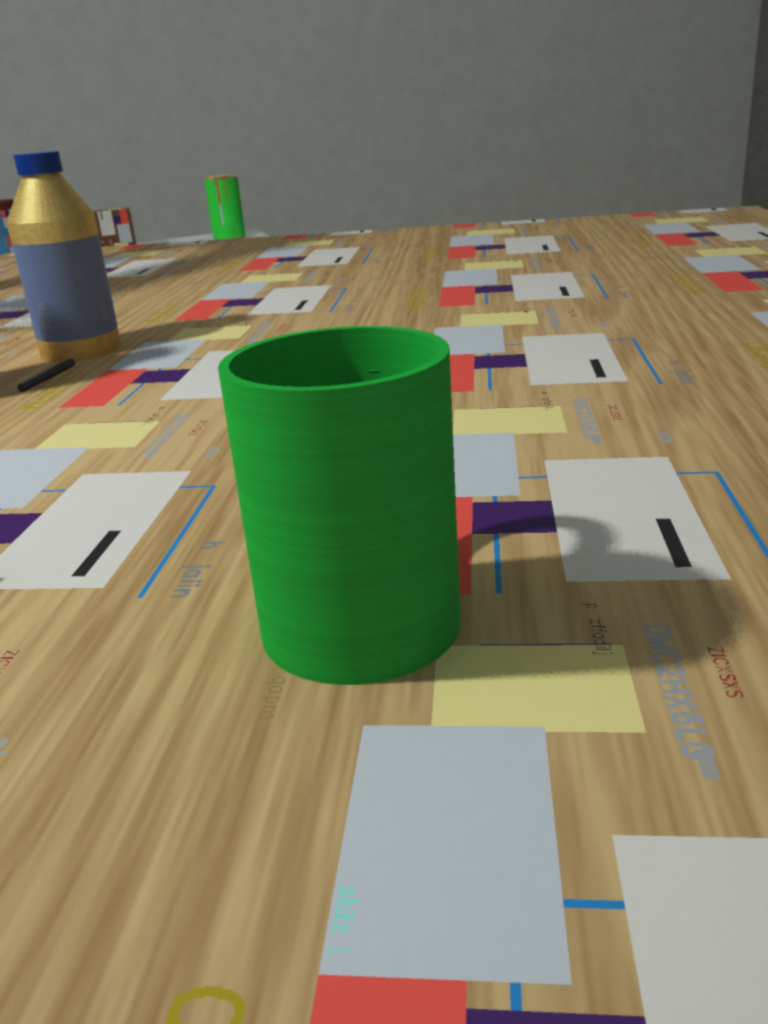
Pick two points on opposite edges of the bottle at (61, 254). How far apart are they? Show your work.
Physical span ≈ 5.8 cm
Edge pixels: (17, 265), (100, 245)
Apparent span = √((100 - 17)² + (265 - 245)²) = 85 px
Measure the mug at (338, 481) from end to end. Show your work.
Physical span ≈ 11.1 cm
Edge pixels: (332, 327), (348, 684)
Apparent span = √((348 - 332)² + (684 - 327)²) = 357 px
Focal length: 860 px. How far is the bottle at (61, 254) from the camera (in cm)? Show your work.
Distance from the camera = focal length × physical span / apparent span = 860 × 5.8 / 85 = 58.7 cm
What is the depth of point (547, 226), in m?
1.058
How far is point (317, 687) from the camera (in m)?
0.256
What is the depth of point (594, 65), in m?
4.057
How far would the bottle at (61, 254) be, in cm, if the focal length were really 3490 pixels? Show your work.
Distance from the camera = focal length × physical span / apparent span = 3490 × 5.8 / 85 = 238.1 cm
